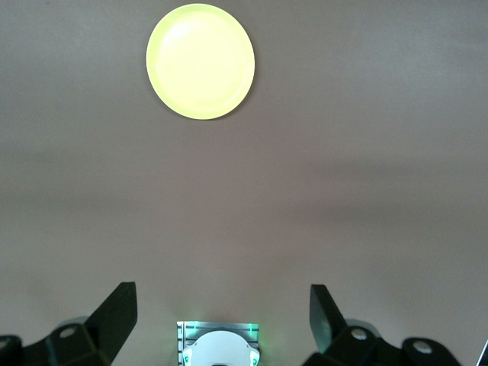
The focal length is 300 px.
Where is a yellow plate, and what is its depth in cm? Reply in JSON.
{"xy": [200, 55], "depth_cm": 50.7}
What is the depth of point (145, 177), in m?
0.581
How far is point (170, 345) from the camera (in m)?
0.720
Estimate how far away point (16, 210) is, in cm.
60.0
